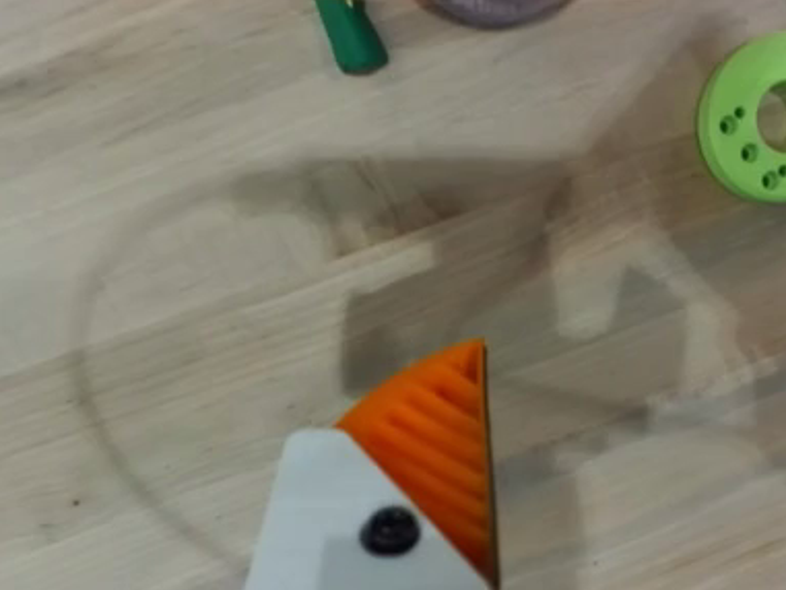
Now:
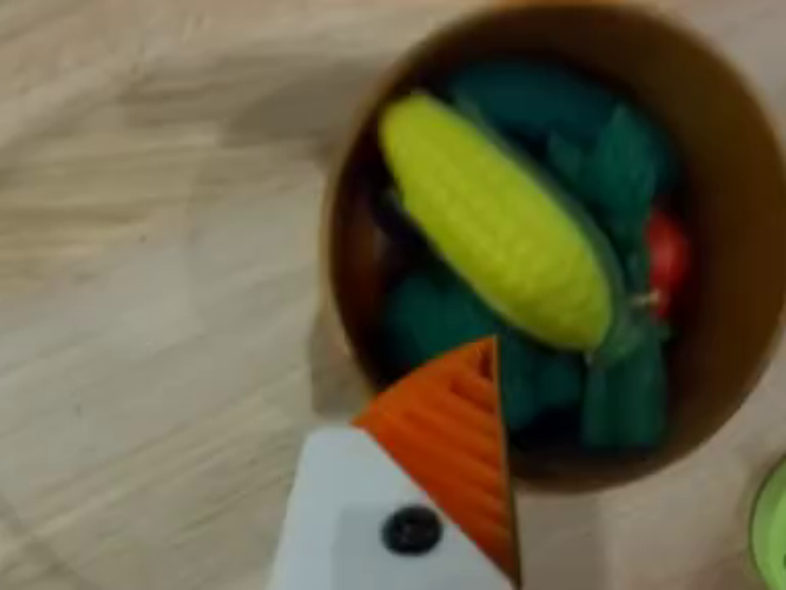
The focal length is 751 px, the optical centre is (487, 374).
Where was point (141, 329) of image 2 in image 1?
out of view
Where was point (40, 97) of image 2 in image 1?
out of view
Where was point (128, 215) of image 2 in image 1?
out of view
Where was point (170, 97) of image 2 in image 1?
out of view
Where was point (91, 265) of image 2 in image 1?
out of view
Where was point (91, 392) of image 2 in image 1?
out of view
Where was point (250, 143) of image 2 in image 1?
out of view
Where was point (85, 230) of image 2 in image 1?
out of view
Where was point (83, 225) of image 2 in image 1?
out of view
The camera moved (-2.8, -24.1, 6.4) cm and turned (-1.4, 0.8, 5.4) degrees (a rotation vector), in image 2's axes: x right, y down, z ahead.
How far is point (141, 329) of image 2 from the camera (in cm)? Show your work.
Same point in image 1: out of view, so can't triangulate
Estimated depth: about 29.9 cm
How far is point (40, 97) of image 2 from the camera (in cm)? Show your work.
Same point in image 1: out of view, so can't triangulate
Estimated depth: about 28.3 cm
